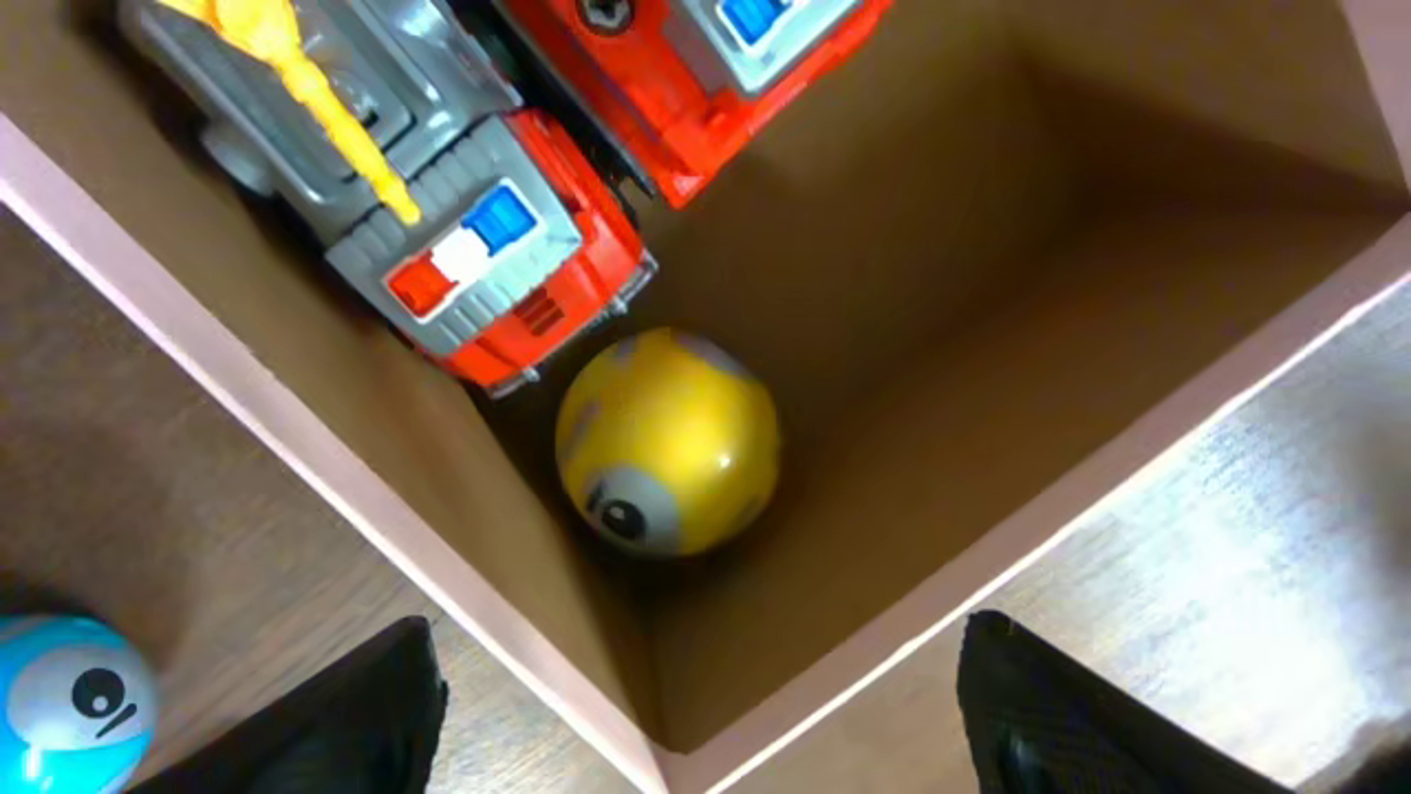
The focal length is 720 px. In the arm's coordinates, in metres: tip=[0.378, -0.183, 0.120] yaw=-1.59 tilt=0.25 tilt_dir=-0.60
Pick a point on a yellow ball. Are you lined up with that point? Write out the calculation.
Yellow ball: at (669, 420)
Where the gripper would land: (660, 463)
Error right in the picture ≈ 0.002 m
Error up in the picture ≈ 0.010 m
Picture right, in the arm's axes = (cos(yaw), sin(yaw)) = (cos(-1.59), sin(-1.59)) = (-0.019, -1.000)
Picture up, in the arm's axes = (-sin(yaw), cos(yaw)) = (1.000, -0.019)
Move = error right × picture right + error up × picture up = 0.002 × (-0.019, -1.000) + 0.010 × (1.000, -0.019) = (0.010, -0.002) m
New position = tip + move = (0.378, -0.183) + (0.010, -0.002) = (0.388, -0.185) m
Distance to move = √(0.010² + (-0.002)²) = 0.010 m
Lined up (within 0.02 m)? 0.010 < 0.02, so yes
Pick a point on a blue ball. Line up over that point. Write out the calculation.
Blue ball: at (76, 676)
Where the gripper would land: (660, 463)
Error right in the picture ≈ -0.150 m
Error up in the picture ≈ -0.060 m
Picture right, in the arm's axes = (cos(yaw), sin(yaw)) = (cos(-1.59), sin(-1.59)) = (-0.019, -1.000)
Picture up, in the arm's axes = (-sin(yaw), cos(yaw)) = (1.000, -0.019)
Move = error right × picture right + error up × picture up = -0.150 × (-0.019, -1.000) + (-0.060) × (1.000, -0.019) = (-0.057, 0.151) m
New position = tip + move = (0.378, -0.183) + (-0.057, 0.151) = (0.321, -0.032) m
Distance to move = √((-0.057)² + 0.151²) = 0.161 m
Lined up to begin with (within 0.02 m)? 0.161 ≥ 0.02, so no
